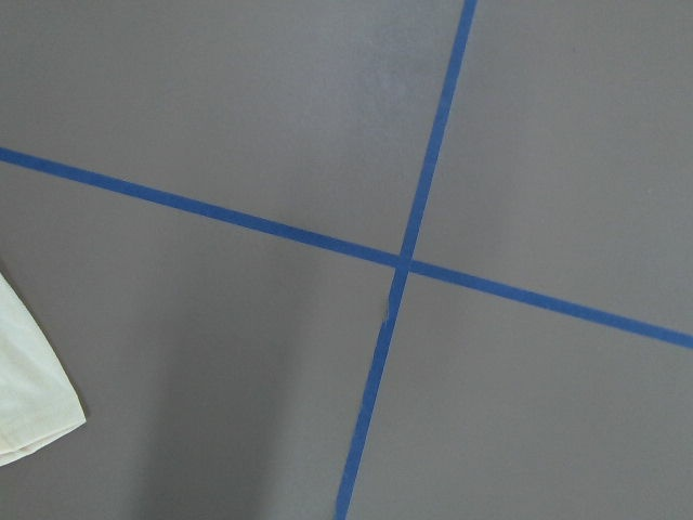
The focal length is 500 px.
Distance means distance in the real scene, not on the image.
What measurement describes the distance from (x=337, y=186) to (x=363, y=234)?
4.2 cm

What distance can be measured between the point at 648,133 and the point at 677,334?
0.16 metres

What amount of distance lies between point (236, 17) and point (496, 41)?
0.21 m

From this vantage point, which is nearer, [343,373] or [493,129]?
[343,373]

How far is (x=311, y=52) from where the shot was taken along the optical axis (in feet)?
1.29

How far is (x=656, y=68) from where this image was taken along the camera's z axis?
0.40m

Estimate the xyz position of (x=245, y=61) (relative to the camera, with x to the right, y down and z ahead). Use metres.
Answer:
(-0.080, -0.154, 0.390)

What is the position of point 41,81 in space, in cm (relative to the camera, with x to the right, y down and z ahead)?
(-23.4, -13.5, 38.1)

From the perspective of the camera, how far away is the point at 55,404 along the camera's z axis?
34.9 cm

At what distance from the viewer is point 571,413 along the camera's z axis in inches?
14.47

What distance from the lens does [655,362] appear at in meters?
0.37

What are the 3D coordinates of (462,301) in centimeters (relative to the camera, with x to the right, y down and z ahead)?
(8.6, 3.2, 37.4)

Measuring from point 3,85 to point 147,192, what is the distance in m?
0.14

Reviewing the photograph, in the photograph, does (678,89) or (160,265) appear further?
(678,89)

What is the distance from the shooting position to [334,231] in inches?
14.81

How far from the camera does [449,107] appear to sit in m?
0.39

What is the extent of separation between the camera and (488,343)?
37.1cm

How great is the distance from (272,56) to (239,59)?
0.03 meters

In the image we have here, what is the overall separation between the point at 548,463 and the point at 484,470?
4.7 centimetres

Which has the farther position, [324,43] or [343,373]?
[324,43]

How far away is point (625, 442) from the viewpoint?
0.37 m
